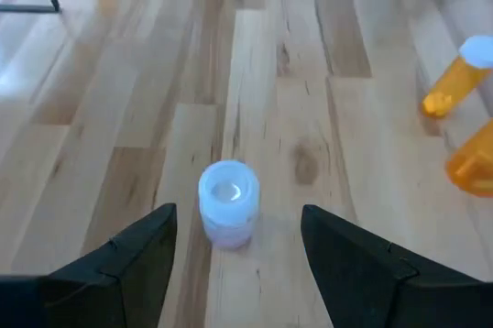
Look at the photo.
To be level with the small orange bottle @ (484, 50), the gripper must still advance 11.8 centimetres.
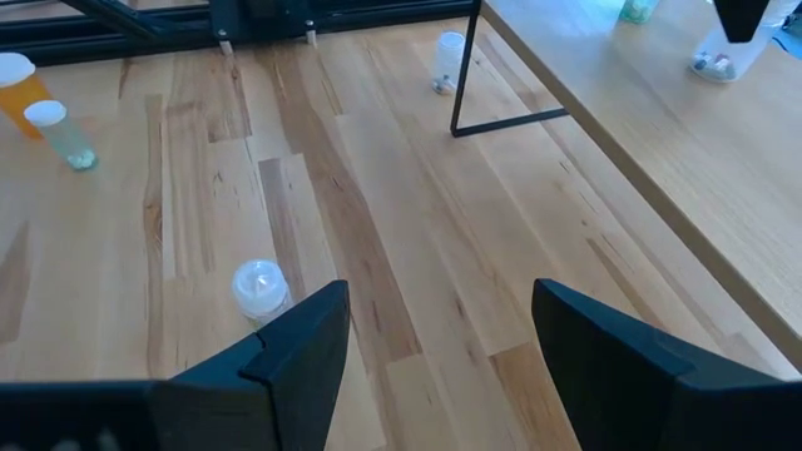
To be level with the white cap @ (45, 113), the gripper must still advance 25.6 centimetres.
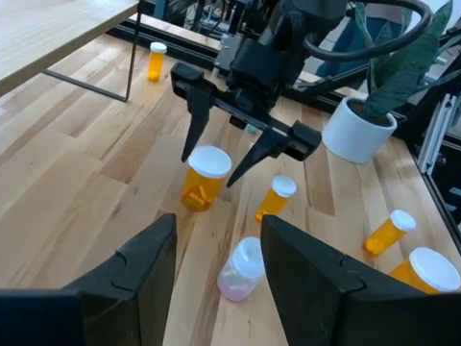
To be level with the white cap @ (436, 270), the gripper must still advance 15.2 centimetres.
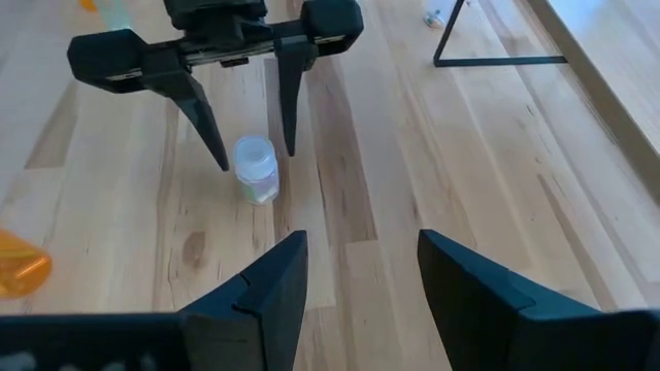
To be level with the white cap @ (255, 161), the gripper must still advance 14.4 centimetres.
